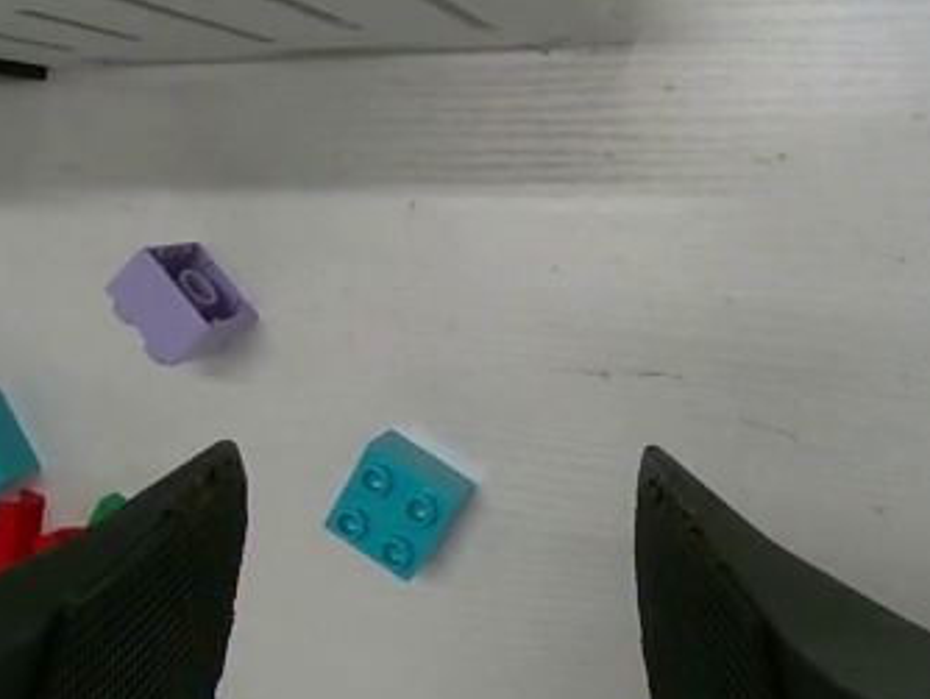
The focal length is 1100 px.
[INFO] range the purple lego @ (176, 296) to the light blue brick @ (399, 511): 9.1 centimeters.
[INFO] the light blue brick @ (399, 511) width (real): 3.3 centimeters.
